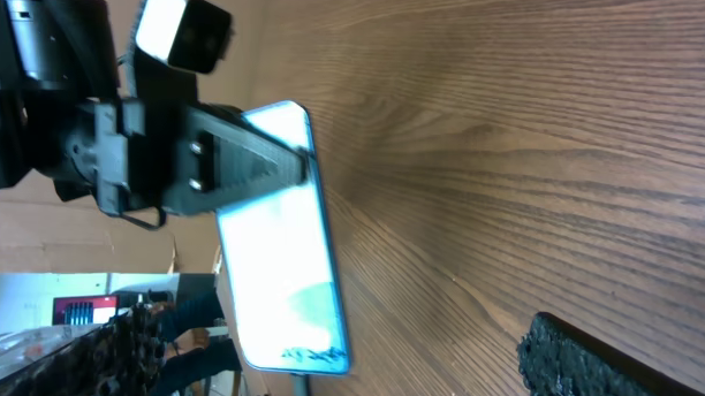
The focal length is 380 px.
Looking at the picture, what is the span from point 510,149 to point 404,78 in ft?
0.483

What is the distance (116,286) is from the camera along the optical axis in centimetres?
311.3

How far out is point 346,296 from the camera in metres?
0.424

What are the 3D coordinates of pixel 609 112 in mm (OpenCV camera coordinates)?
(145, -48, 209)

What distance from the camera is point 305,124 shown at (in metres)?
0.196

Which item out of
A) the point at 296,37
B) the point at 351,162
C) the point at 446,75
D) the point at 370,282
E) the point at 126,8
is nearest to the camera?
the point at 446,75

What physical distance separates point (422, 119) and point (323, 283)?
198 millimetres

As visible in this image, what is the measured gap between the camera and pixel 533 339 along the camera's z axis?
9.3cm

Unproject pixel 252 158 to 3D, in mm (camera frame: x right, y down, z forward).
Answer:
(-54, -22, 202)

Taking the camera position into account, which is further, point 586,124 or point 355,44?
point 355,44

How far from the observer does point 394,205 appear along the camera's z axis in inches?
14.34

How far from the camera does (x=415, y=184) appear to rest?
13.42 inches

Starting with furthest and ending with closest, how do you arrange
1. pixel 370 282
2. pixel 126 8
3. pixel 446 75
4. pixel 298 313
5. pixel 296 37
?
pixel 126 8
pixel 296 37
pixel 370 282
pixel 446 75
pixel 298 313

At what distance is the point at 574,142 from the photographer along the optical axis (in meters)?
0.224

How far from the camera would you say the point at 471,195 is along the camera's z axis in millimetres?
286

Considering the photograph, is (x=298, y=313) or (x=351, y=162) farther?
(x=351, y=162)

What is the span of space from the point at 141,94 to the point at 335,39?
34.6 centimetres

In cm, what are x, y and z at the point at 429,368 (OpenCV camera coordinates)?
(6.3, 14.1, 30.9)

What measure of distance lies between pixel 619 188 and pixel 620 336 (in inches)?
3.09

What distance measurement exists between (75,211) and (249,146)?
28.64 inches

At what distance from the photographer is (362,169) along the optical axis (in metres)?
0.418

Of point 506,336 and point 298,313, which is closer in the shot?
point 298,313

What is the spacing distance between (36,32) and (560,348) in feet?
0.971
